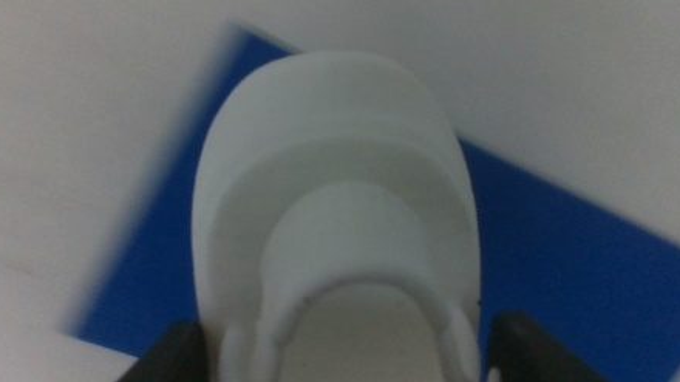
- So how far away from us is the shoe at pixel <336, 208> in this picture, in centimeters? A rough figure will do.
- 13 cm.
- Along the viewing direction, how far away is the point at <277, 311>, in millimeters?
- 120 mm.
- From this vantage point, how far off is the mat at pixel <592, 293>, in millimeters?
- 213 mm.
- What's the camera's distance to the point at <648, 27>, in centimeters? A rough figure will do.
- 19 cm.
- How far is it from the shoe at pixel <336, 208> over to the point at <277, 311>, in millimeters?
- 23 mm.
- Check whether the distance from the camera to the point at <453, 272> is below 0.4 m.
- Yes.
